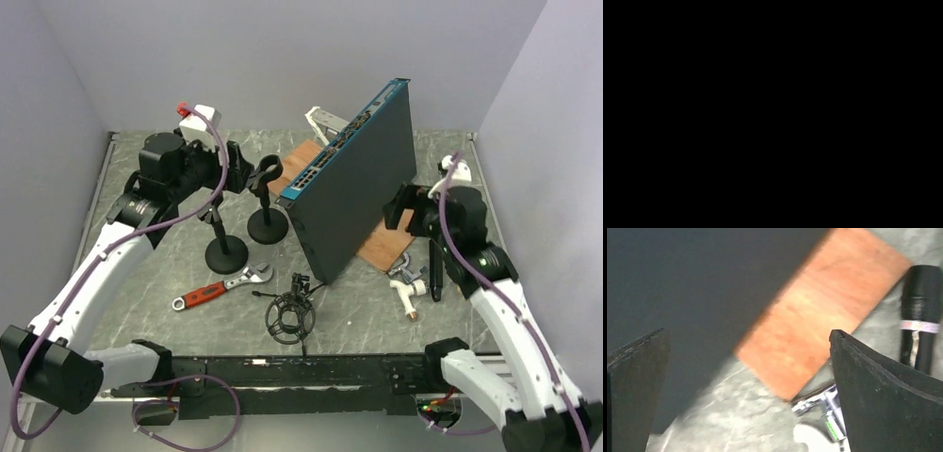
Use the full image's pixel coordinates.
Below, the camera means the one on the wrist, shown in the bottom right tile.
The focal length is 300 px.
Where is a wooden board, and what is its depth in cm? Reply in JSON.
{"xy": [779, 347], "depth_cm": 35.9}
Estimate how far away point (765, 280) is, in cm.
33.5
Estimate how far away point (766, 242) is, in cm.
30.6
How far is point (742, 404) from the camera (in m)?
0.367
